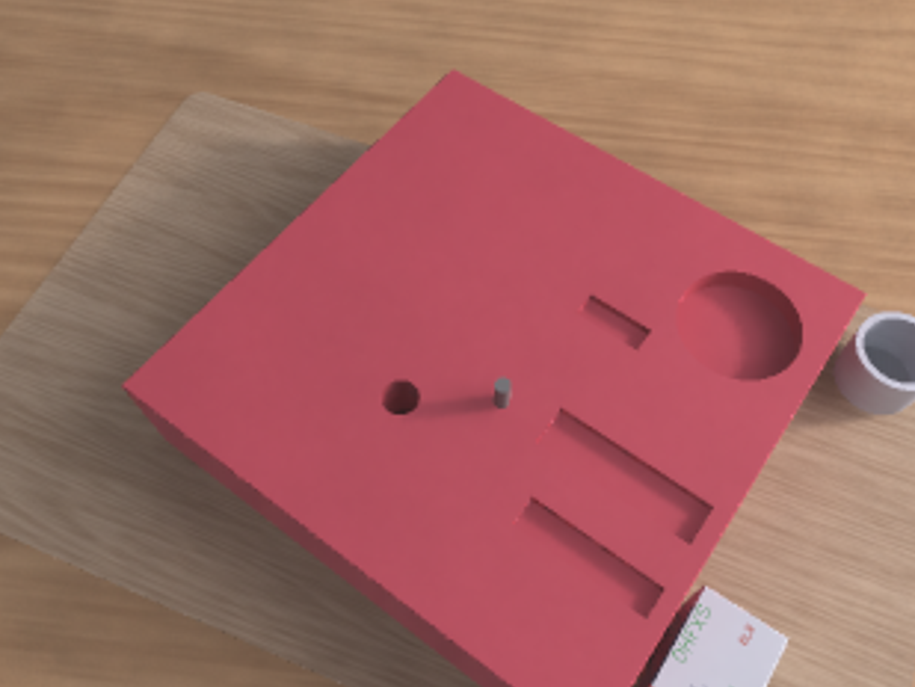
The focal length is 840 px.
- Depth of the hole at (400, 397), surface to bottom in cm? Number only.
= 2.6
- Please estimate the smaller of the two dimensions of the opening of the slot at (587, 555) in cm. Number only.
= 1.2
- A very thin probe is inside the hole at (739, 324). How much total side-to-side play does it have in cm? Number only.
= 4.8
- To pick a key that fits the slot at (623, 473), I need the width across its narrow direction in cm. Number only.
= 1.6
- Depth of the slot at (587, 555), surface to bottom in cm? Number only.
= 0.4
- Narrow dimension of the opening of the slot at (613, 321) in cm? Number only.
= 1.1
